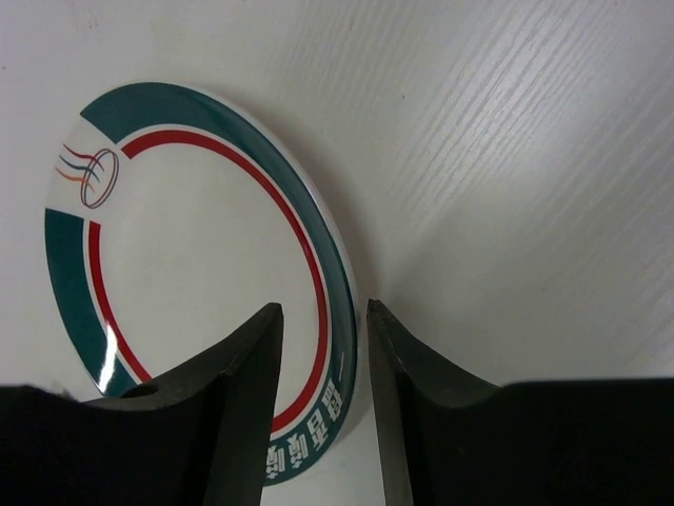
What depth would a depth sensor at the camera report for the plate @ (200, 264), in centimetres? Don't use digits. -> Twenty-one centimetres.
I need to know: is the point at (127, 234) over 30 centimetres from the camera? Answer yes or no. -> No.
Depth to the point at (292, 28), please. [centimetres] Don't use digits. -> Sixteen centimetres.
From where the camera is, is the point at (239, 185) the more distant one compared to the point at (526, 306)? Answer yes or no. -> Yes.
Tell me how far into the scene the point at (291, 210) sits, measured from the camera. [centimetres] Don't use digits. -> Seventeen centimetres.
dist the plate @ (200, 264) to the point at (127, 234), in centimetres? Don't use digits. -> Five centimetres.
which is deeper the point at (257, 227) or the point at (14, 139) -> The point at (14, 139).
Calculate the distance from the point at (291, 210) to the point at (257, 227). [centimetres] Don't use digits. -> Two centimetres.
